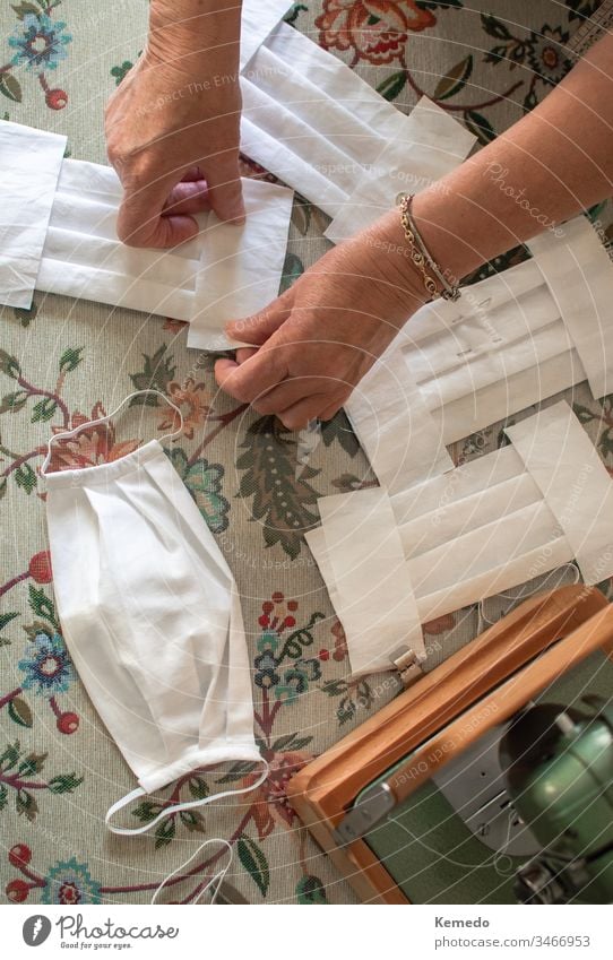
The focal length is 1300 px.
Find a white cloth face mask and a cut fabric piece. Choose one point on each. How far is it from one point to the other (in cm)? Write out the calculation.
White cloth face mask: pixel (150, 617), depth ≈ 74.1 cm
Cut fabric piece: pixel (163, 270), depth ≈ 77.0 cm
Gap across the image ≈ 20.3 cm
Depth gap = 77.0 − 74.1 = 2.9 cm
Straight-line distance = √(gap across the image² + depth gap²) = √(20.3² + 2.9²) = 20.5 cm
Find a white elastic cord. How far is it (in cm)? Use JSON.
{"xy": [175, 805], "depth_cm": 74.8}
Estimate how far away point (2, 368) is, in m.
0.763
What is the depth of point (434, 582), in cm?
77.2
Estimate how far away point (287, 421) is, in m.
0.757
